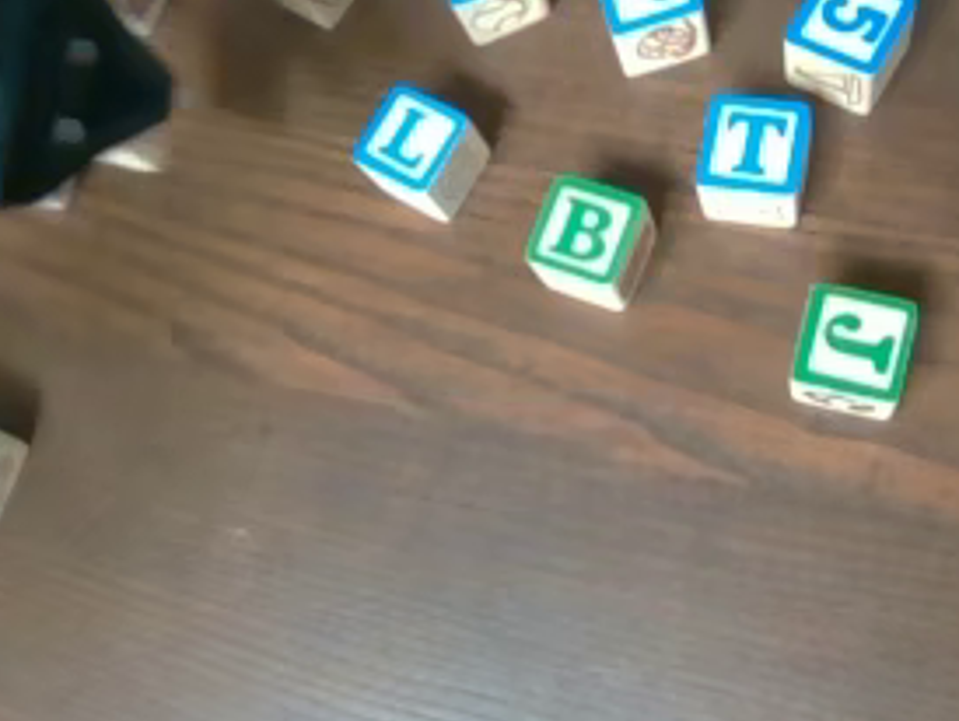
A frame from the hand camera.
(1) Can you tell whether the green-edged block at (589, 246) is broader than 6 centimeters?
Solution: no
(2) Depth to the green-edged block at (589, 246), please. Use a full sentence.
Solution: The image puts the green-edged block at (589, 246) at a depth of 34.4 centimeters.
